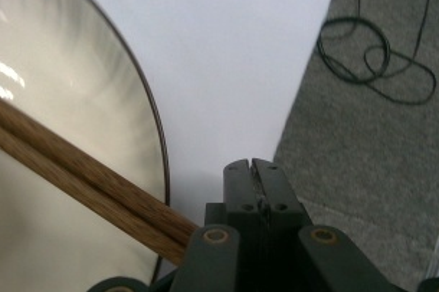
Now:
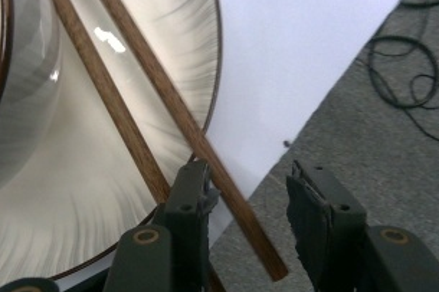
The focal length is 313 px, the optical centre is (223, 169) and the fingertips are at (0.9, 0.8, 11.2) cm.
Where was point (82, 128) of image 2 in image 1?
[45, 232]
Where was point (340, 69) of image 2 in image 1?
[296, 81]
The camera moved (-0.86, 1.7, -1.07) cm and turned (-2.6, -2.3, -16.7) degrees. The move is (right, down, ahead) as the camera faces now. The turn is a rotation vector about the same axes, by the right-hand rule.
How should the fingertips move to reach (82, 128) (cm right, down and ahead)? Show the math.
Same point in image 1: (45, 232)
Lens distortion: small
With the camera's turn undone = (45, 232) rotated by (2.6, 2.3, 16.7) degrees = (54, 166)
Disparity in y = 166 - 128 = 38 px
Pixels from centre = 166 - 169 = -3 px
Depth = (focal length * move down - pixels from centre * move ahead) / disparity = (313 * 1.7 - (-3) * (-1.07)) / 38 = (532.1 - 3.21) / 38 = 528.89 / 38 = 13.9 cm
Right of the camera = (x - centre x) * depth / focal length = (82 - 223) * 13.9 / 313 = -6.3 cm
Down from the camera = (y - centre y) * depth / focal length = (128 - 169) * 13.9 / 313 = -1.8 cm
Offset = (right, down, depth) - fingertips = (-6.3, -1.8, 13.9) - (0.9, 0.8, 11.2) = (-7.2, -2.6, 2.7) cm
If I closed now, would that point be between the fingertips? no
